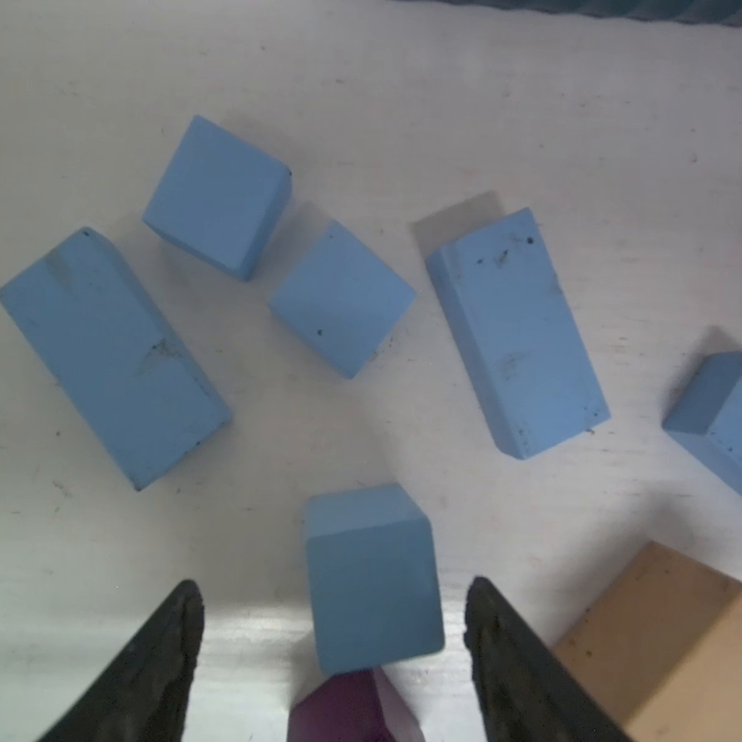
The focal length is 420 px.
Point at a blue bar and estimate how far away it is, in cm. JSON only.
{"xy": [111, 356], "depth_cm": 10.7}
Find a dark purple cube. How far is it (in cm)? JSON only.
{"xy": [340, 713], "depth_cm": 10.7}
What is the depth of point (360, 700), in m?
0.107
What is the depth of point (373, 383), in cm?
12.5
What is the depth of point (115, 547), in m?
0.119
